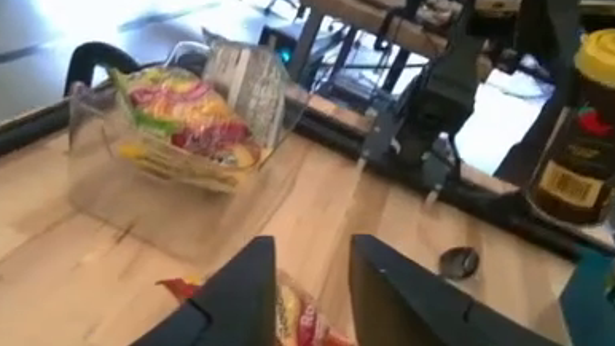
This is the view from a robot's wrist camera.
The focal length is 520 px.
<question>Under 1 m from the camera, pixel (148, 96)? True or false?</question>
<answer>True.</answer>
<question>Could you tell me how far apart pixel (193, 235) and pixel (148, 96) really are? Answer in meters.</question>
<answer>0.138 m.</answer>
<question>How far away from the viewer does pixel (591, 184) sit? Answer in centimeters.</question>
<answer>31.0 cm.</answer>
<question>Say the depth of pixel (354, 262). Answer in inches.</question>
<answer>4.0 in.</answer>
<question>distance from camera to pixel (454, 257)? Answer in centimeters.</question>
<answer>60.1 cm.</answer>
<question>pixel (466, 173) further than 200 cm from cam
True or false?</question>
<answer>False.</answer>
